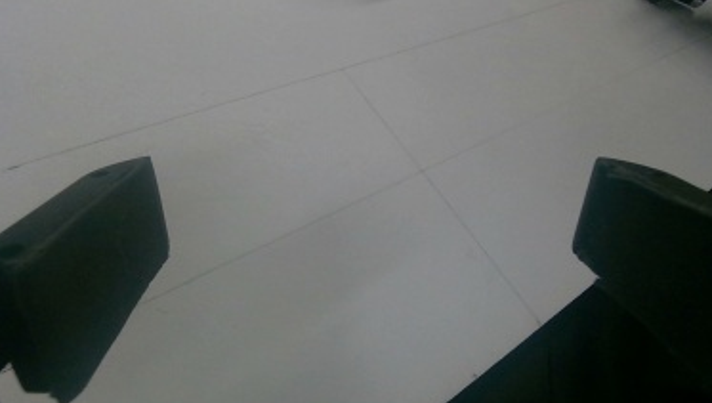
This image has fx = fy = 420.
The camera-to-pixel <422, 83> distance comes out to 296 mm.
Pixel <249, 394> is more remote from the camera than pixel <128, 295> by 98 mm.
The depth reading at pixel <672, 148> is 325 mm.
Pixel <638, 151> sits 313 mm from the camera.
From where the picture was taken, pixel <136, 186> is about 74 mm away.
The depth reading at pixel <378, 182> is 244 mm.
